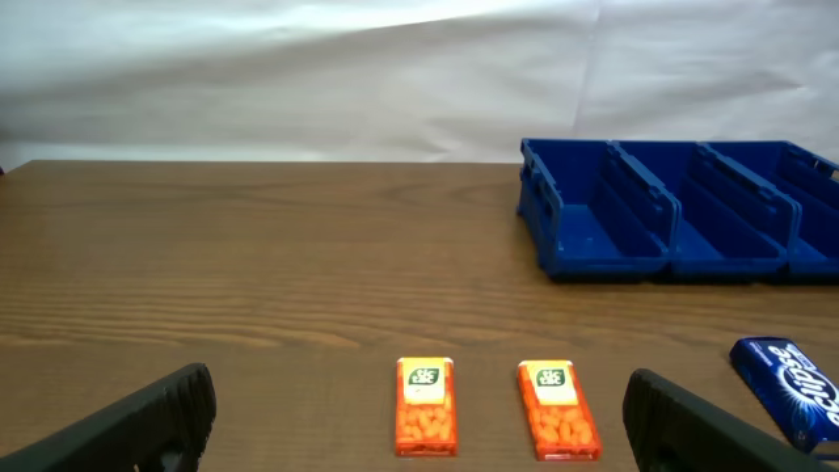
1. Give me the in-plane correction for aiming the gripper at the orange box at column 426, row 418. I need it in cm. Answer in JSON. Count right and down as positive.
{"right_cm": 0.2, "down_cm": 14.2}
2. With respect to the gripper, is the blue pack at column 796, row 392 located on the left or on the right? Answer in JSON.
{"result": "right"}
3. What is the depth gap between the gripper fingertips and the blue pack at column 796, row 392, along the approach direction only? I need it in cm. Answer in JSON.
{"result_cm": 13.6}
